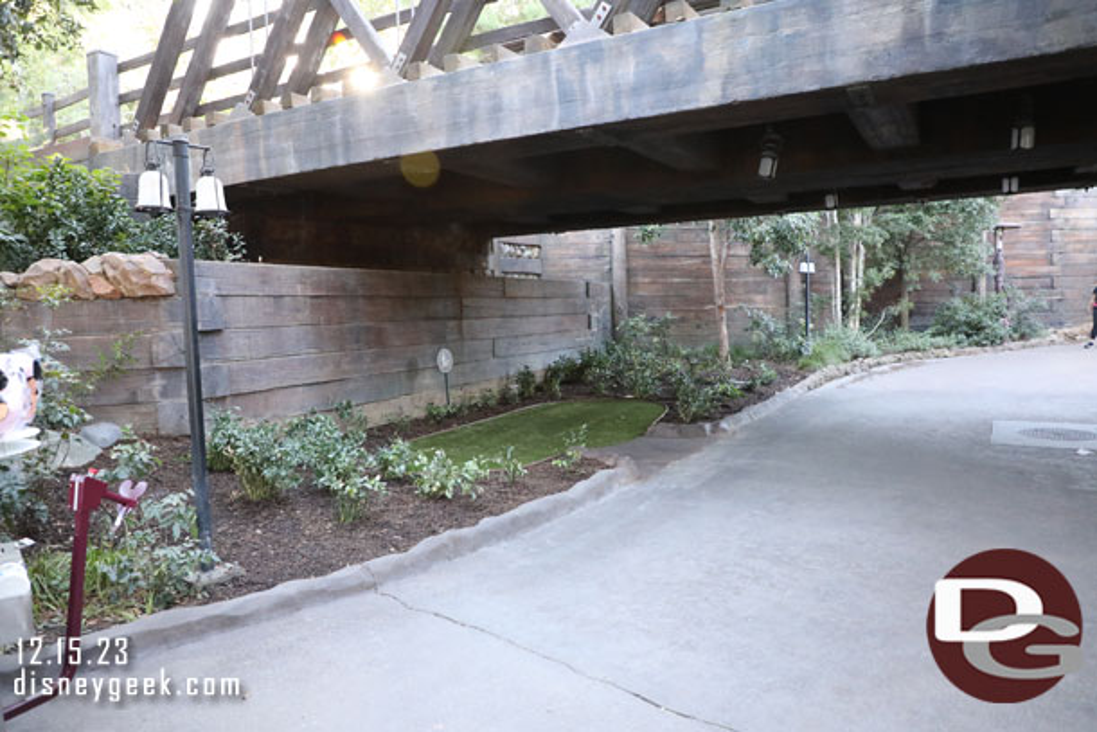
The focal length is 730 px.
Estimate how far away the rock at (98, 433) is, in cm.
569.9
